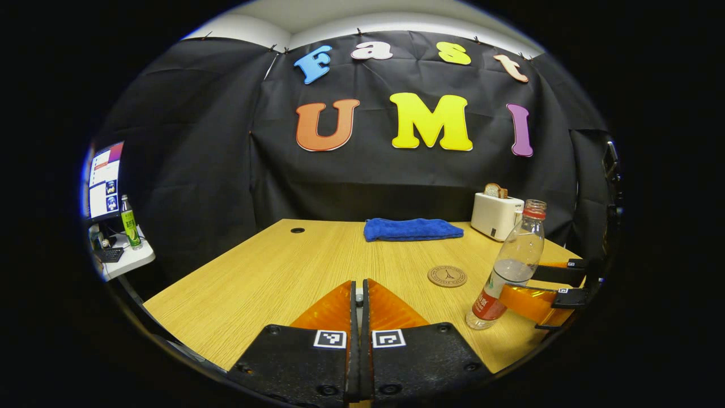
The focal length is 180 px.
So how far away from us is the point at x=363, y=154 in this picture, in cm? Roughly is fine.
72cm, roughly.
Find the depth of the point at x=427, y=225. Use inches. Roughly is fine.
I'd say 25in.
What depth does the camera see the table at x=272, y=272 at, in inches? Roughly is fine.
Maybe 13in.
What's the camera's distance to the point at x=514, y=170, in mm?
It's about 567mm away.
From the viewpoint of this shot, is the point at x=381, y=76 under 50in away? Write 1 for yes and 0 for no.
1
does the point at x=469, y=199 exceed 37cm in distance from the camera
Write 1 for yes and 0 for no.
1
